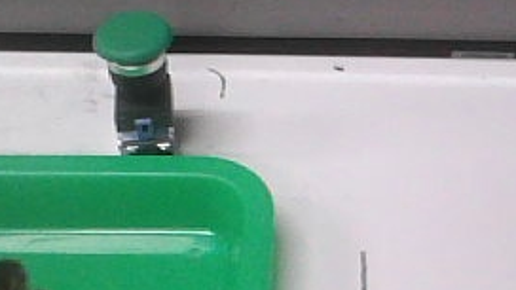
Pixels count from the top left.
Vertical direction in the photo, the green tray at (152,247) to the green button: up.
to get centred horizontally in the frame, the green button needs to go right.
With the camera unmoved, the horizontal direction the green tray at (152,247) must move in to be centred is right.
